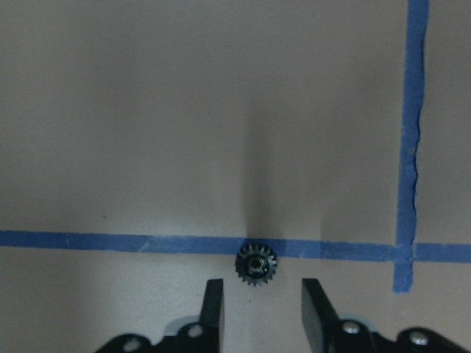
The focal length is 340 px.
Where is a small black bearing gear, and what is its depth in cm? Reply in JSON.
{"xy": [255, 260], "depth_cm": 18.4}
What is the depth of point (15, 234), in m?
0.20
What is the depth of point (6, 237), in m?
0.20
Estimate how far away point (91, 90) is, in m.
0.19
